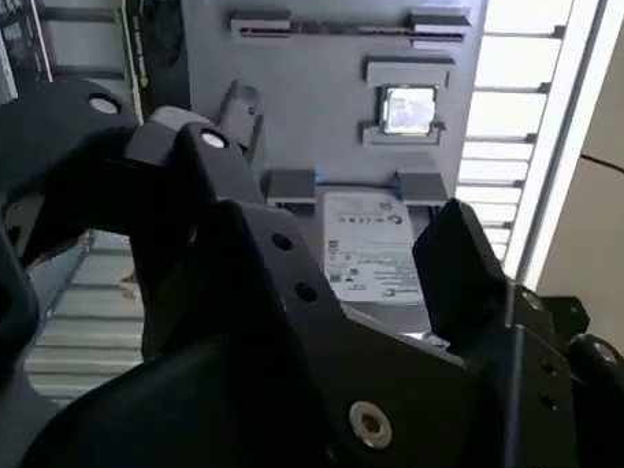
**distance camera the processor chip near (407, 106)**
361 mm

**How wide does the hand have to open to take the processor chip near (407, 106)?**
35 mm

